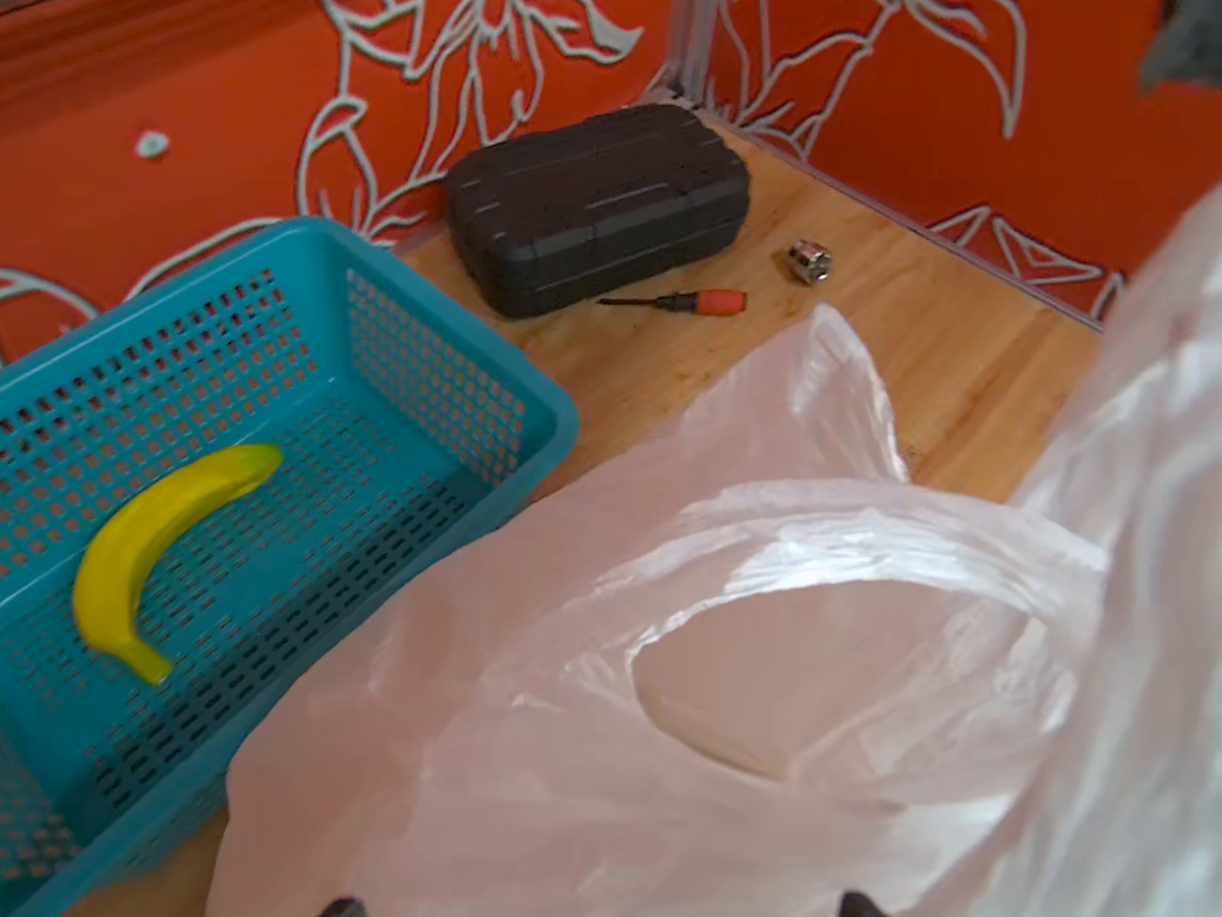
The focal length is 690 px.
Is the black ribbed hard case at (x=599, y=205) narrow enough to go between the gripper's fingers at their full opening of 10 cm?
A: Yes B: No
B: No
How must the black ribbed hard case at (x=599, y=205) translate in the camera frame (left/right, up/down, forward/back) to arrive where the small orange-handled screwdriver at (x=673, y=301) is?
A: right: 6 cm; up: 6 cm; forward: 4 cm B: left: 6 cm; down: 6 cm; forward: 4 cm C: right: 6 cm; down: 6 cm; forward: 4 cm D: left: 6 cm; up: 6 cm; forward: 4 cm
C: right: 6 cm; down: 6 cm; forward: 4 cm
